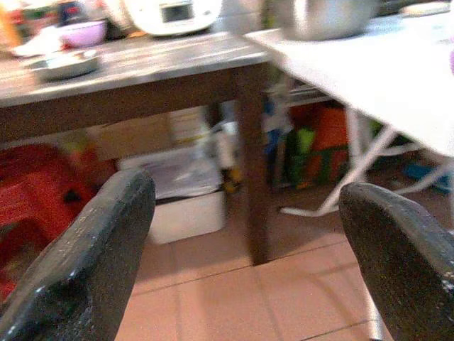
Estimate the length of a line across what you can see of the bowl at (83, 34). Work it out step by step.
Actual span ≈ 13.5 cm
Endpoints: (62, 37), (105, 31)
Span in the image = sqrt((105 - 62)^2 + (37 - 31)^2) = 43 px
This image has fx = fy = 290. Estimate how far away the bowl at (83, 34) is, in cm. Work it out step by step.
Distance from the camera = focal length * actual span / span in the image = 290 * 13.5 / 43 = 91.0 cm
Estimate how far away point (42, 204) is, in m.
0.829
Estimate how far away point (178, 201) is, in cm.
101.9
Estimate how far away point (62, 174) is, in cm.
88.1
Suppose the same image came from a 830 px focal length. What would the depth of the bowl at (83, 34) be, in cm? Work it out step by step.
Distance from the camera = focal length * actual span / span in the image = 830 * 13.5 / 43 = 260.6 cm
